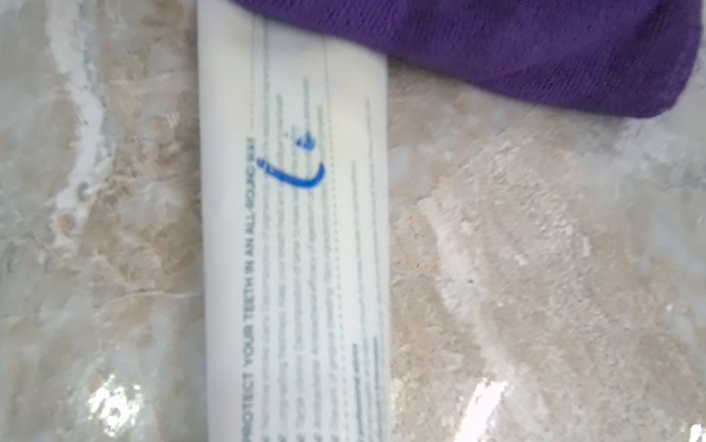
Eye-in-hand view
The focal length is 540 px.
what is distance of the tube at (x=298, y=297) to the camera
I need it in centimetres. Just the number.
9.1
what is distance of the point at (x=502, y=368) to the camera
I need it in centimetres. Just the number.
12.3
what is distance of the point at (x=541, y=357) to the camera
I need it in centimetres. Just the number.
12.7
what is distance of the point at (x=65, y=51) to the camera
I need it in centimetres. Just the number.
11.8
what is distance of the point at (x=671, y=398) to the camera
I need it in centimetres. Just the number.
13.3
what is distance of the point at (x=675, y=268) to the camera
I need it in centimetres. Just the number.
14.6
